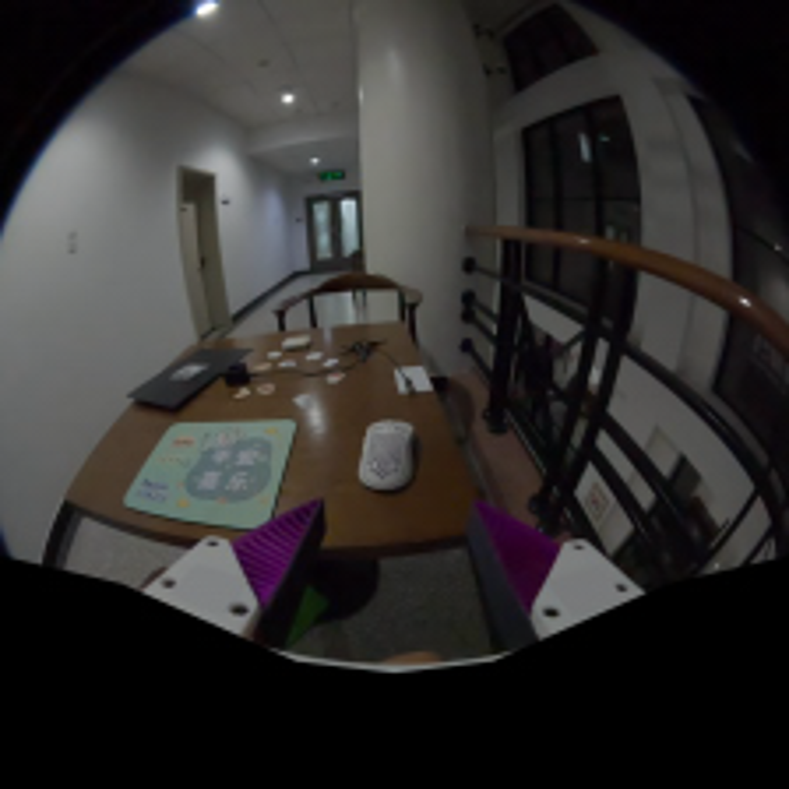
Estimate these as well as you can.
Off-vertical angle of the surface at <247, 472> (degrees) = 89
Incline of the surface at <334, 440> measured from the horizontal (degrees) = 0
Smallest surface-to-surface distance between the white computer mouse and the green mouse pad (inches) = 4.1
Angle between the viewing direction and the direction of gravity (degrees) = 59
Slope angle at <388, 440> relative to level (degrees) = 8
